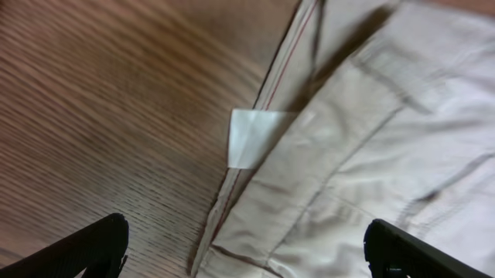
Operator: Which way, right or left, is the wrong direction to pan the camera to centre the shorts at 371,147?
1: left
2: right
Robot: 1: left
Operator: If the shorts at 371,147 were pushed to the right in the image, would it end up nearer the photo's centre?
1: yes
2: no
Robot: 2: no
